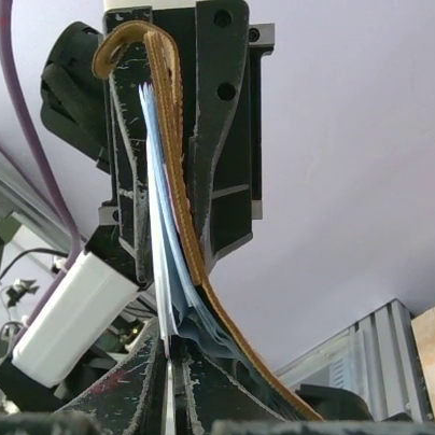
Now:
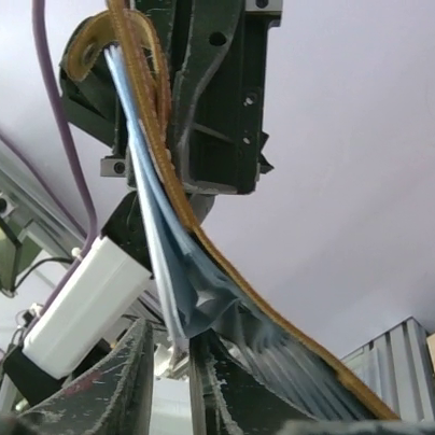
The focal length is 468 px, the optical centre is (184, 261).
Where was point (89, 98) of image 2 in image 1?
[71, 113]
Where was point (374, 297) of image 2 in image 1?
[359, 280]
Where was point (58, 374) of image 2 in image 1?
[49, 383]
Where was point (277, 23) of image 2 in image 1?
[269, 53]
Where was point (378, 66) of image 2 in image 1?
[364, 50]
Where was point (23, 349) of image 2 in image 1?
[12, 360]
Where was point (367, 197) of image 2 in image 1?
[353, 183]
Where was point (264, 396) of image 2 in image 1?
on the gripper
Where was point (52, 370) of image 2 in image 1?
[42, 380]
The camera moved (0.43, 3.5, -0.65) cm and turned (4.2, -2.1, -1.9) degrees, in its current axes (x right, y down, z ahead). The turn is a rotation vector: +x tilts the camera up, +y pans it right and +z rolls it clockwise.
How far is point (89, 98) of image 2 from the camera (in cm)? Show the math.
Same point in image 1: (71, 113)
Lens distortion: small
Without the rotation = (71, 113) rotated by (-4.2, 2.1, 1.9) degrees = (95, 148)
Disparity in y = 148 − 98 = 50 px
Pixels from centre = 148 − 261 = -113 px
Depth = (focal length × move down − pixels from centre × move ahead) ÷ disparity = (468 × 3.5 − (-113) × (-0.65)) ÷ 50 = (1638 − 73.45) ÷ 50 = 1564.55 ÷ 50 = 31.3 cm
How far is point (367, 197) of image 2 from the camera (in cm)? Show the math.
Same point in image 1: (353, 183)
Lens distortion: small
Without the rotation = (353, 183) rotated by (-4.2, 2.1, 1.9) degrees = (373, 223)
Disparity in y = 223 − 197 = 26 px
Pixels from centre = 223 − 261 = -38 px
Depth = (focal length × move down − pixels from centre × move ahead) ÷ disparity = (468 × 3.5 − (-38) × (-0.65)) ÷ 26 = (1638 − 24.7) ÷ 26 = 1613.3 ÷ 26 = 62.0 cm
